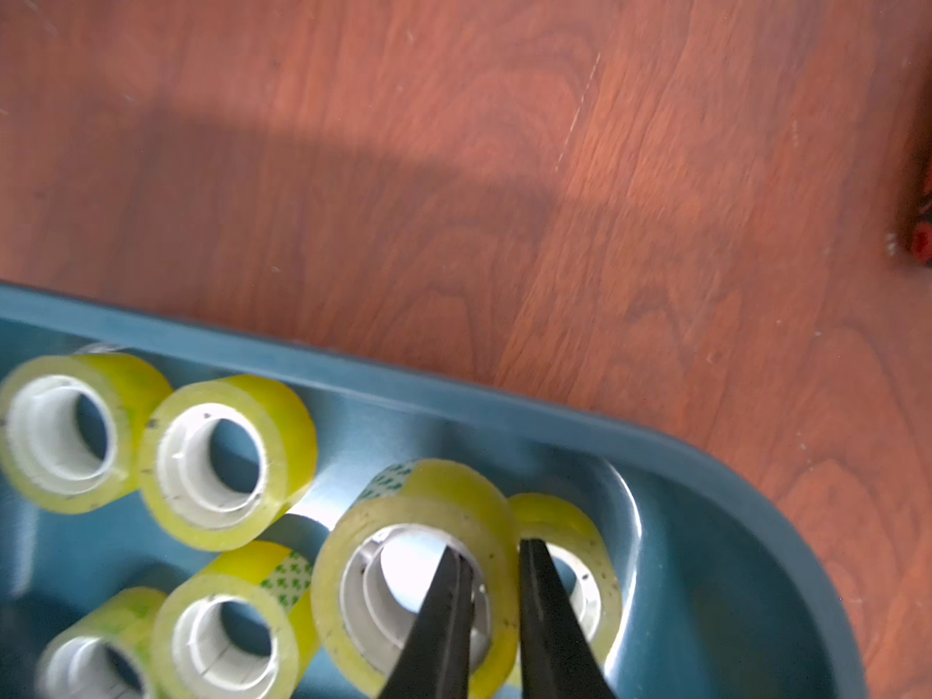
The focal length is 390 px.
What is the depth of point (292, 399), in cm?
12.7
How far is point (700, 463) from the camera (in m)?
0.06
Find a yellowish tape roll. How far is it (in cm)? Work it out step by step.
Pixel: (67, 479)
Opposite edges: (42, 507), (96, 354)
Size in the image = sqrt((96 - 42)**2 + (507 - 354)**2) = 162 px
Actual size ~ 4.8 cm
Distance = focal length * actual size / size in the image = 390 * 4.8 / 162 = 11.6 cm
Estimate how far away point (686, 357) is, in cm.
12.7
